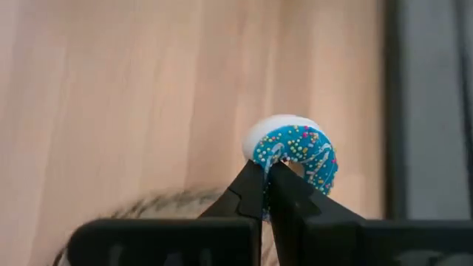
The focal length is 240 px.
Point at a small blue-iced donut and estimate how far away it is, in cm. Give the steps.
Pixel: (291, 154)
Edge pixels: (248, 133), (337, 163)
Apparent span = √((337 - 248)² + (163 - 133)²) = 94 px
Actual span ≈ 4.2 cm
Distance = focal length × actual span / apparent span = 240 × 4.2 / 94 = 10.7 cm
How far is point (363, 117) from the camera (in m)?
0.312
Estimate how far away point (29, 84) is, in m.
0.245
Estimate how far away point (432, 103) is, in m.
0.330
